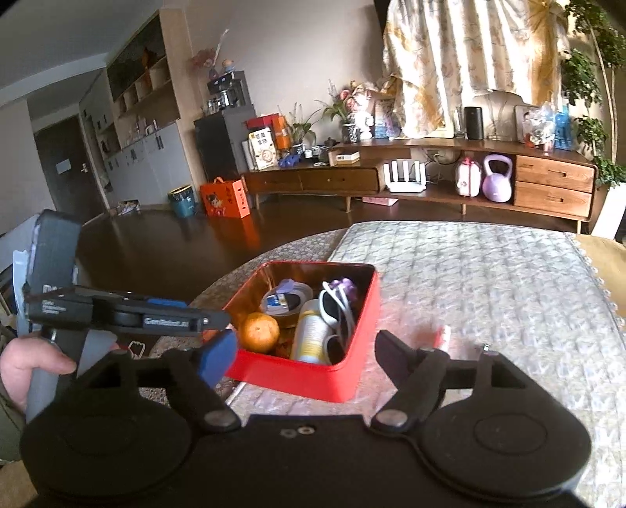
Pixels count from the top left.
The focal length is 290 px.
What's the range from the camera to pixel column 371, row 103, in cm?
175 centimetres
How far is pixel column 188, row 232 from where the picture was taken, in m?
2.42 metres
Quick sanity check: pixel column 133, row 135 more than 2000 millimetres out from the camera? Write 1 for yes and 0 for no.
1
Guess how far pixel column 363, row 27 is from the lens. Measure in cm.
145 centimetres
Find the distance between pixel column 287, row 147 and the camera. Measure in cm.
225 centimetres
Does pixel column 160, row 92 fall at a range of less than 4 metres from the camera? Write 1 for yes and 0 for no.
1
